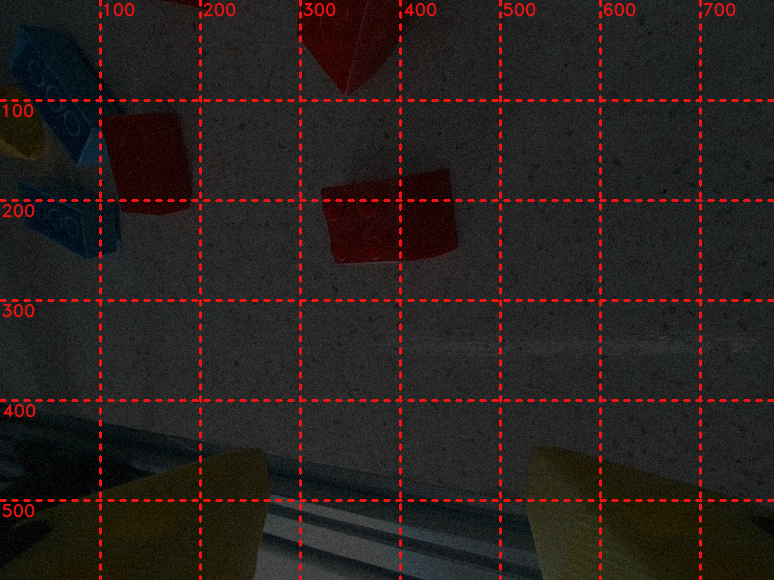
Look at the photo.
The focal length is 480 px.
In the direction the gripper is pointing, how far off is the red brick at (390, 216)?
10.3 centimetres
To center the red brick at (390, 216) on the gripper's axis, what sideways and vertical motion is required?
0.1 centimetres to the left, then 2.0 centimetres up
